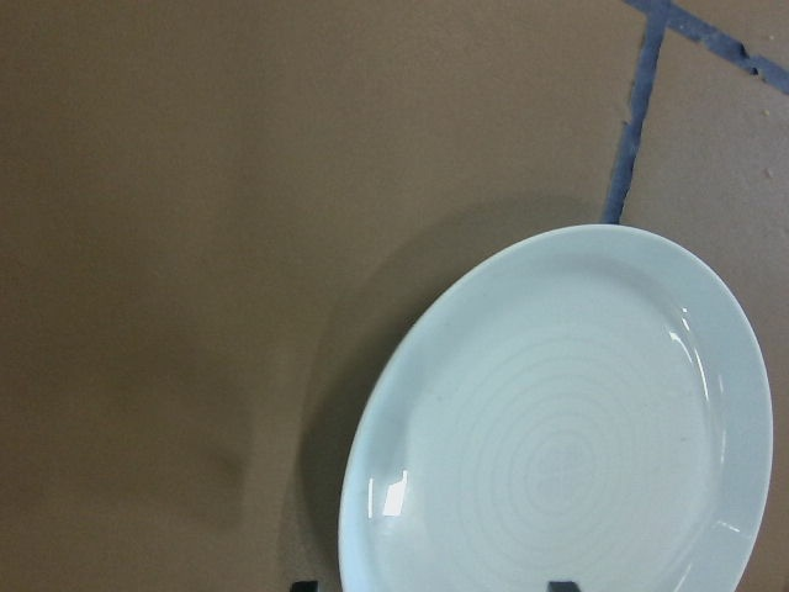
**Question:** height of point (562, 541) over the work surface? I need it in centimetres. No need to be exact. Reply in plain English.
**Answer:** Its height is 0 cm.

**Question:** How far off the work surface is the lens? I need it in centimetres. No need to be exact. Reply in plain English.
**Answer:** It's 18 cm up.

